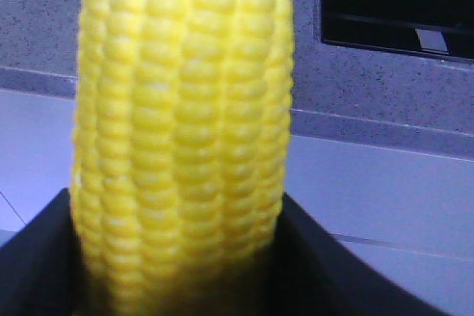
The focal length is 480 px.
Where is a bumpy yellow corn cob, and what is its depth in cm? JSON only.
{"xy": [187, 31], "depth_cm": 8.4}
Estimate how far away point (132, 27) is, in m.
0.086
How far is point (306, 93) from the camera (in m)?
0.466
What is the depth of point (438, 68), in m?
0.489
